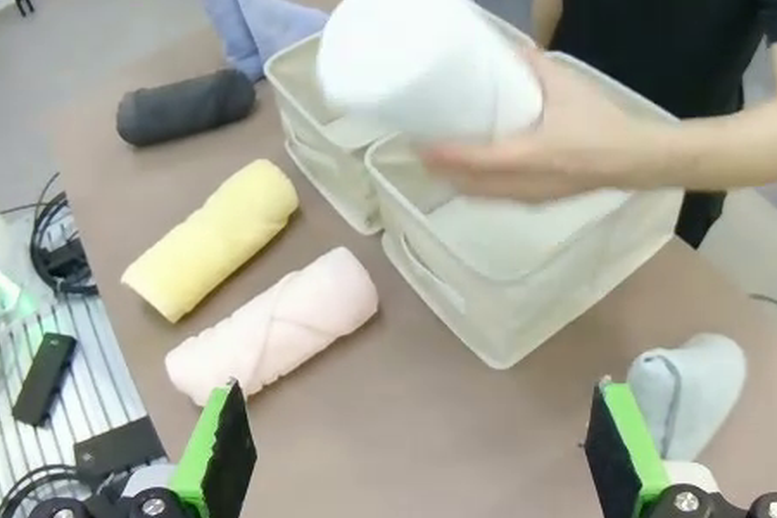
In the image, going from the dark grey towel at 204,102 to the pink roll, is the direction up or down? down
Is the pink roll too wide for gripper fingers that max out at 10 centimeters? no
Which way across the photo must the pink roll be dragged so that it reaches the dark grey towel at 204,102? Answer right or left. left
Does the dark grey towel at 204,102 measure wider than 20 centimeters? no
